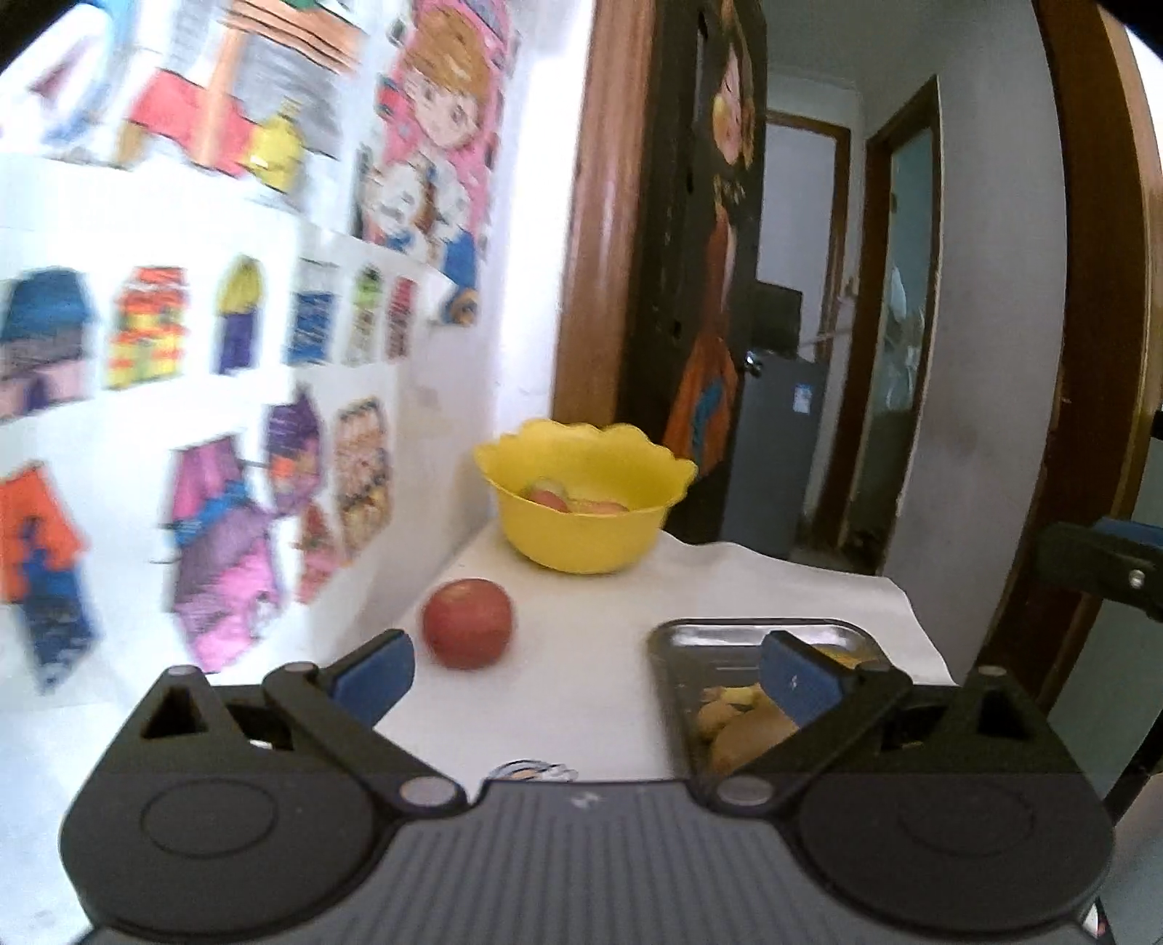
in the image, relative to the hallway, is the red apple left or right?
left
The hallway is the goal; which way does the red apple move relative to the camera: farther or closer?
farther
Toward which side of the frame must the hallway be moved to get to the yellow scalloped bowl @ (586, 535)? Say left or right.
left
